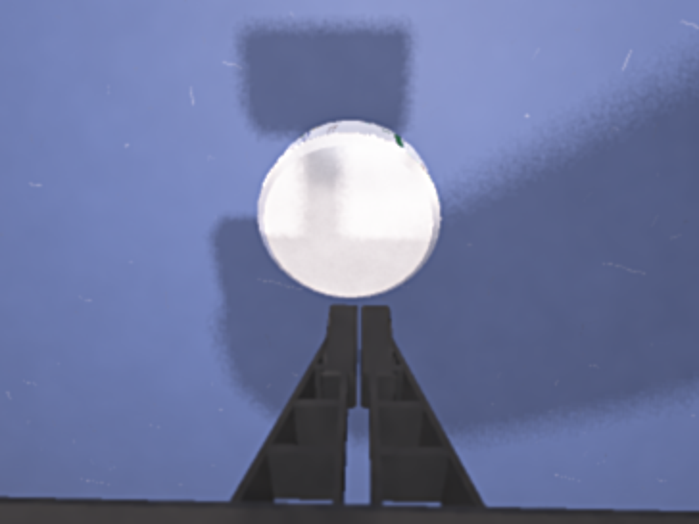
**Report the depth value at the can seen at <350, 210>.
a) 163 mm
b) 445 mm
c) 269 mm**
a

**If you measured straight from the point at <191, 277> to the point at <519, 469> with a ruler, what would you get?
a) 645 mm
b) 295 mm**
b

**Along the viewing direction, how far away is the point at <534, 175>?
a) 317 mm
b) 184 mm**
b

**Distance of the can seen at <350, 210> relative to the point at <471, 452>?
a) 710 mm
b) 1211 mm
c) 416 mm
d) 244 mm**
d

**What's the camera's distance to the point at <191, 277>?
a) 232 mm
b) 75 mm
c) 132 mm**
a

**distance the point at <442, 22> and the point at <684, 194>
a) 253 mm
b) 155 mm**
b

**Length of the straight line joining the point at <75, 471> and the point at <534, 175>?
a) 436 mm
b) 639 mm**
a

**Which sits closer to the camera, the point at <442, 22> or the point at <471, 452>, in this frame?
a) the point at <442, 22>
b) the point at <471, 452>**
a

